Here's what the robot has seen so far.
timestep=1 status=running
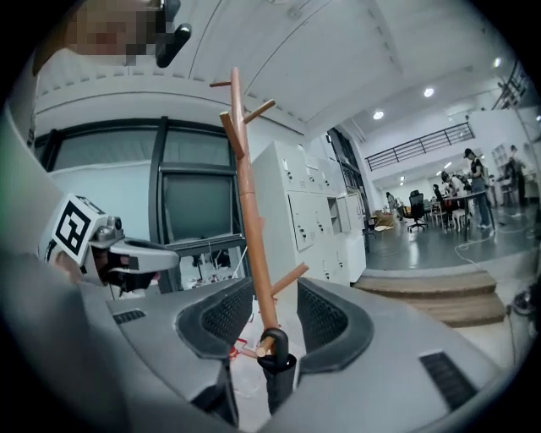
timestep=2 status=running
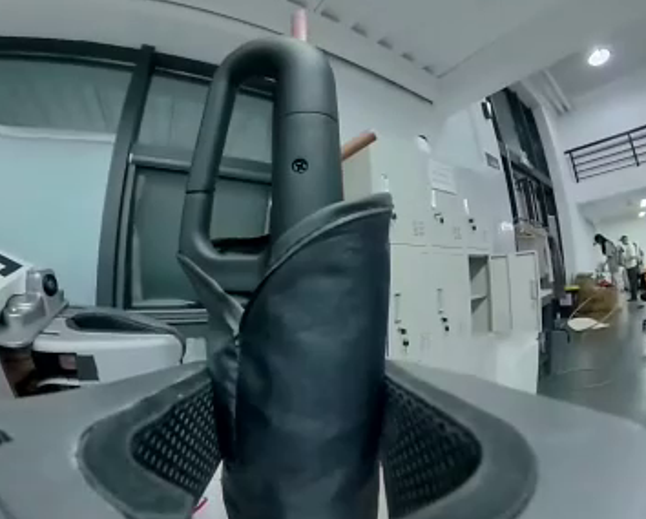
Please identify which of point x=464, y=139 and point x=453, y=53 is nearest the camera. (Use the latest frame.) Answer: point x=453, y=53
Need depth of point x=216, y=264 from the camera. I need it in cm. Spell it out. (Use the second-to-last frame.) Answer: one hundred thirty-five centimetres
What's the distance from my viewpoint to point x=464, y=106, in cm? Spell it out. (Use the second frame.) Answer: one hundred ninety-nine centimetres
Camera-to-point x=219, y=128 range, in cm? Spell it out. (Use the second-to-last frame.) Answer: one hundred forty-eight centimetres
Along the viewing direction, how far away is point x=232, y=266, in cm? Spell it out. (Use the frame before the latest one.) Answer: one hundred forty-seven centimetres
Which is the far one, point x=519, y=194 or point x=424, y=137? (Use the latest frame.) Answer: point x=519, y=194
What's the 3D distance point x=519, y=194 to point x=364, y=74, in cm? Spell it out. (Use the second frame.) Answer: three hundred forty-eight centimetres
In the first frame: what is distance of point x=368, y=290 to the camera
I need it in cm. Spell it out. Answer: one hundred twenty-two centimetres
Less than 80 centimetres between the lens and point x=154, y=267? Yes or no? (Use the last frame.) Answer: no
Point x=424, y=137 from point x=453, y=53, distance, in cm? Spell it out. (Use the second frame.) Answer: one hundred nineteen centimetres
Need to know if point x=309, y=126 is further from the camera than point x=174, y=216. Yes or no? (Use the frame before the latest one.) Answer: yes
